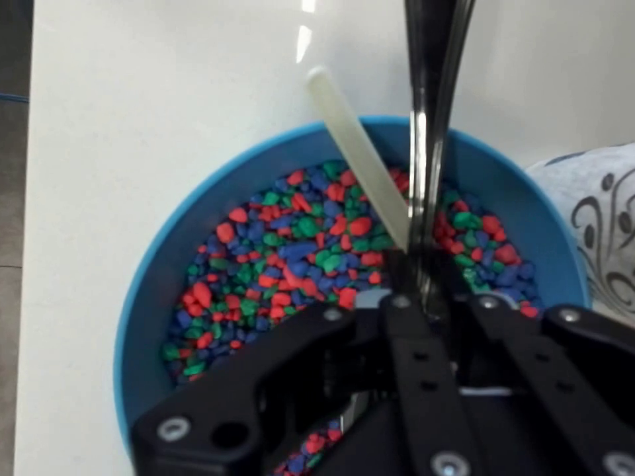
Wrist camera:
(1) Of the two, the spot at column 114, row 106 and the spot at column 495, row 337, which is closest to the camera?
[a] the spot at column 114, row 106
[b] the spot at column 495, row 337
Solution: [b] the spot at column 495, row 337
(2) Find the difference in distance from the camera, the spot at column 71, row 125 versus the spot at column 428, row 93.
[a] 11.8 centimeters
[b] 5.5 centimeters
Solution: [b] 5.5 centimeters
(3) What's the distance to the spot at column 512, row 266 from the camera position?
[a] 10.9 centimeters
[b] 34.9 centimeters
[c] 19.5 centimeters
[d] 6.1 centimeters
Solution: [c] 19.5 centimeters
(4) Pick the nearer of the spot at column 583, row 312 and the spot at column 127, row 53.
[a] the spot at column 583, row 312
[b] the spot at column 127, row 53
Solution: [a] the spot at column 583, row 312
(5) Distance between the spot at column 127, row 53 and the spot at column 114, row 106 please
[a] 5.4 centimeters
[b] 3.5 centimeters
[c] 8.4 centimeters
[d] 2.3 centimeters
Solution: [d] 2.3 centimeters
